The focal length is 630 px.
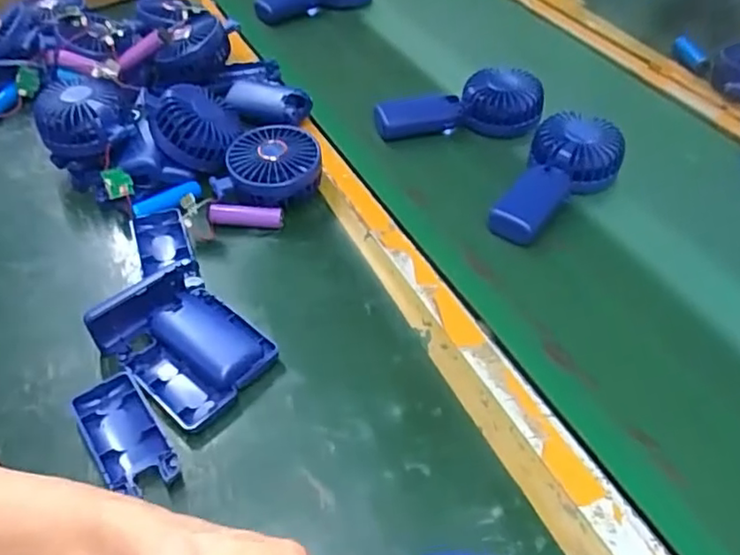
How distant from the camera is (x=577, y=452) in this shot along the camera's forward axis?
0.429 meters

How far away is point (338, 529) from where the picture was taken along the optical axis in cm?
39.3

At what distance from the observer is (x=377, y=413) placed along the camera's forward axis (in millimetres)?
442

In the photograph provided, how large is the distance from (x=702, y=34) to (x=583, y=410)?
0.919 meters

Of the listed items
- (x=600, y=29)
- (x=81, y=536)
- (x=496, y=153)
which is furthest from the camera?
(x=600, y=29)

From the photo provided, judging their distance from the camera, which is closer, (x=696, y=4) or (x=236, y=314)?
(x=236, y=314)

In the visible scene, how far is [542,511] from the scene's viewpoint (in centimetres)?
39.8

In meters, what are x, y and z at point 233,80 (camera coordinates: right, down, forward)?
(-0.158, -0.228, 0.729)

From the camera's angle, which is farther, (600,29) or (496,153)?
(600,29)

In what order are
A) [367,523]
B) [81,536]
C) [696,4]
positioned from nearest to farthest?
[81,536]
[367,523]
[696,4]

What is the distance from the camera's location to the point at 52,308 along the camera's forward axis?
51.1 cm

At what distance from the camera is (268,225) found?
573 millimetres

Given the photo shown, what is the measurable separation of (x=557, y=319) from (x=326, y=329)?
18.2 cm

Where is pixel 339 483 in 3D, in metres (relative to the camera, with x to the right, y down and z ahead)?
(-0.020, 0.133, 0.409)

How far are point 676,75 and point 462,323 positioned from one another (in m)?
0.526

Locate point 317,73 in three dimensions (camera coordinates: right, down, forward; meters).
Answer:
(-0.081, -0.315, 0.977)

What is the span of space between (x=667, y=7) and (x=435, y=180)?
2.414 feet

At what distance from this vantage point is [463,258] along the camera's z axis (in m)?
0.582

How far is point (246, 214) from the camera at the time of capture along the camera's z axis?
572 millimetres

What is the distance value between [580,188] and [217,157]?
0.353m

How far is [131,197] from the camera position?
1.866 feet

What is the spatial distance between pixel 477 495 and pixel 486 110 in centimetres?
43.5

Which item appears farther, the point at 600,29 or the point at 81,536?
the point at 600,29
